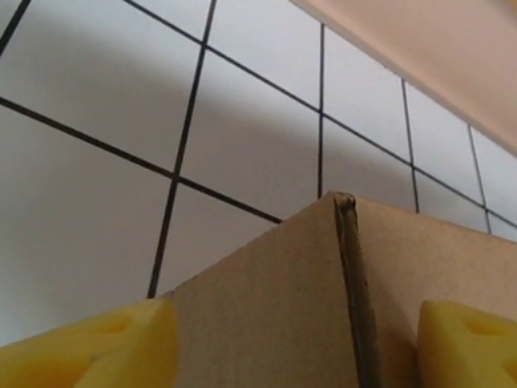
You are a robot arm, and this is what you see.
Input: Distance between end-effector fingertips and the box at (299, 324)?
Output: around 0.7 cm
